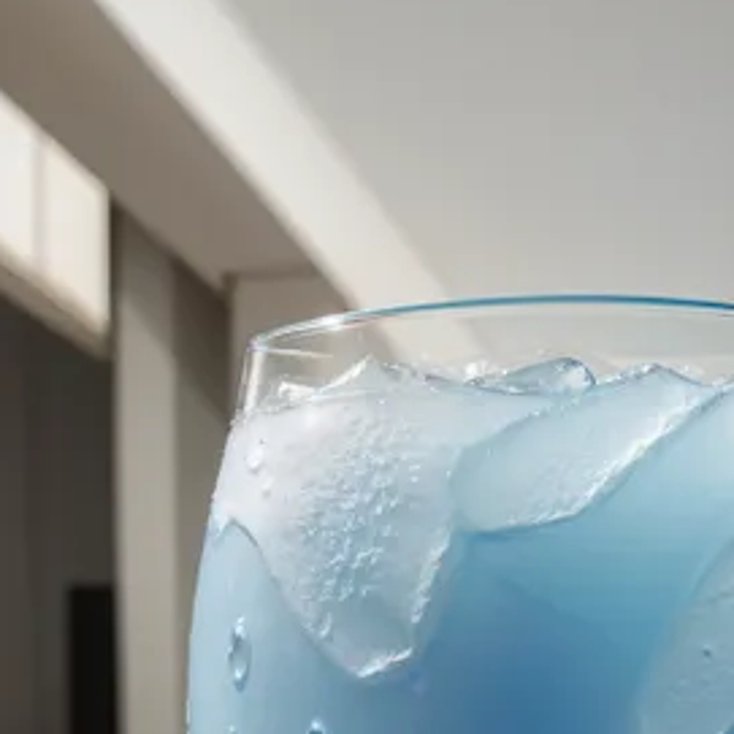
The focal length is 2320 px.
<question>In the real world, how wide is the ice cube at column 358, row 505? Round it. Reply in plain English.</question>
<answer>My estimate is 0.03 m.</answer>
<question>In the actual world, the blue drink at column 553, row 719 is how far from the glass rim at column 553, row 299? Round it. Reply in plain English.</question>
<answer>Somewhere around 0.05 m.</answer>
